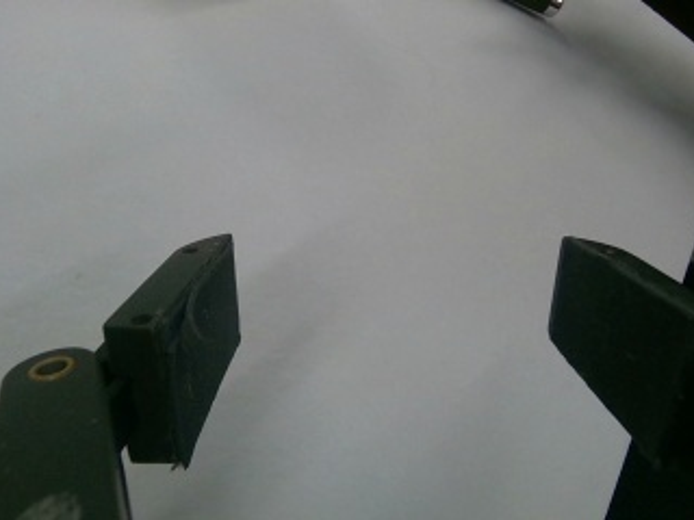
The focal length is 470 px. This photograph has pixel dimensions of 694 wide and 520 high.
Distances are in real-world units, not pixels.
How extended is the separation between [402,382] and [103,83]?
16.4 centimetres

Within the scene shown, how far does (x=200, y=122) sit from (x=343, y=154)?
0.063m

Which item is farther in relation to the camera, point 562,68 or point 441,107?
point 562,68

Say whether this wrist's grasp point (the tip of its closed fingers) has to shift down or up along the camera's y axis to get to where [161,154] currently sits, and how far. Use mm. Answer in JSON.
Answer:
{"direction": "up", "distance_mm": 47}

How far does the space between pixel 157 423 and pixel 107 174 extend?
0.125m

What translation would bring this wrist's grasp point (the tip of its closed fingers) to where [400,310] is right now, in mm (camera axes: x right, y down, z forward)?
(11, 13, 71)

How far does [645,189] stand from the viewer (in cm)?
29.6

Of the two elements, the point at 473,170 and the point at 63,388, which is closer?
the point at 63,388

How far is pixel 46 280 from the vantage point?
0.463 ft

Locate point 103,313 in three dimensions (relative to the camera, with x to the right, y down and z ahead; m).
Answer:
(-0.075, 0.016, 0.143)

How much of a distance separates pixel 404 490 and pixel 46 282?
129 mm

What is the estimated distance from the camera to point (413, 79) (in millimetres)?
265

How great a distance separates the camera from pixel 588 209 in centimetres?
26.4

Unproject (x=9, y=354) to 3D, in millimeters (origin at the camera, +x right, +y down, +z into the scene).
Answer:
(-93, 26, 128)

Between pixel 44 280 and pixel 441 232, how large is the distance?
0.154 metres

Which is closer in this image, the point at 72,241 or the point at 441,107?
the point at 72,241

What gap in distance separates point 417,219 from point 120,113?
5.10 inches

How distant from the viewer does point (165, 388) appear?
0.068 m

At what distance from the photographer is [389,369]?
17.0 centimetres

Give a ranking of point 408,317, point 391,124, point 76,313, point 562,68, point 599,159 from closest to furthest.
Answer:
point 76,313
point 408,317
point 391,124
point 599,159
point 562,68

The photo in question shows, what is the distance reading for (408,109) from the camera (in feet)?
0.818

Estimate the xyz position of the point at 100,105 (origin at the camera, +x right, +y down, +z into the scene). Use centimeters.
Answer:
(-9.5, -6.0, 18.0)

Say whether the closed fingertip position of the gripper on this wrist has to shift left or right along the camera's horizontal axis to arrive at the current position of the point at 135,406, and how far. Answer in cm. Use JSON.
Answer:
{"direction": "left", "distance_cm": 4.2}

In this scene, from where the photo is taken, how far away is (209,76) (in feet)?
0.682

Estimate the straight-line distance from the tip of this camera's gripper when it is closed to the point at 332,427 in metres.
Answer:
0.063

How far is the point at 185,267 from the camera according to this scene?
0.084m

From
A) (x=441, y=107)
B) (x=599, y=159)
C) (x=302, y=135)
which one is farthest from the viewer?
(x=599, y=159)
